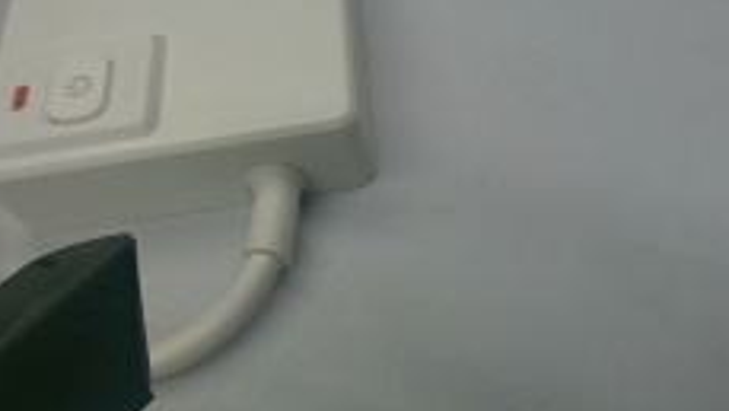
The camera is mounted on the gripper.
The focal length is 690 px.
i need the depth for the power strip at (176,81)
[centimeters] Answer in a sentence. Seen from the camera, the power strip at (176,81) lies at a depth of 15.6cm.
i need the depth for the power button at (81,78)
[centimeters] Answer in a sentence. Seen from the camera, the power button at (81,78) lies at a depth of 15.6cm.
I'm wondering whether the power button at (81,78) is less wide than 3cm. Yes
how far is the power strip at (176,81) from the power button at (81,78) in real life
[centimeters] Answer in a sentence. The power button at (81,78) and the power strip at (176,81) sit about 2.2cm from each other.
